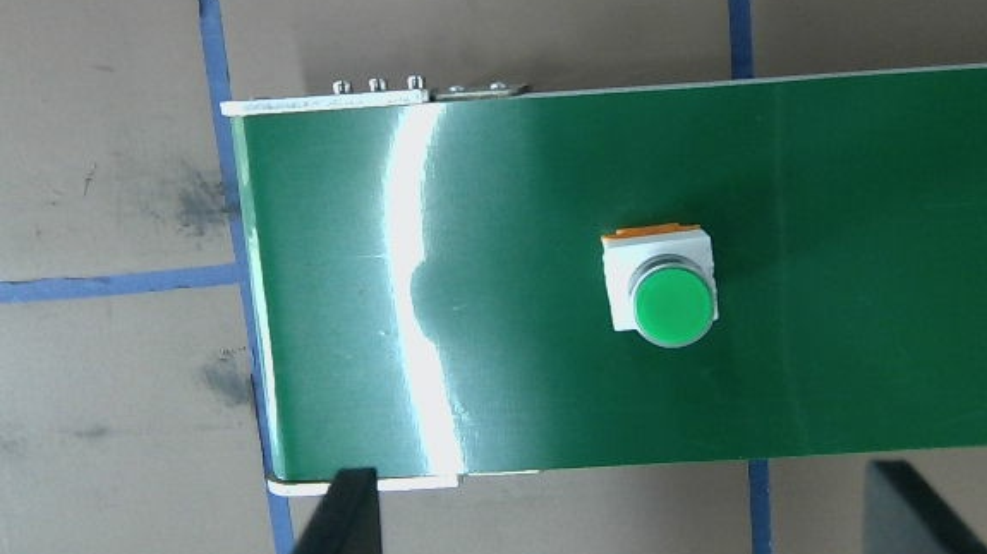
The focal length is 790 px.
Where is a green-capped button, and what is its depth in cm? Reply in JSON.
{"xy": [673, 299], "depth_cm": 25.9}
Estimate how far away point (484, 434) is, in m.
0.32
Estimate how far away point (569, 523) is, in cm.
39.8
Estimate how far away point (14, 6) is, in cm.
36.7
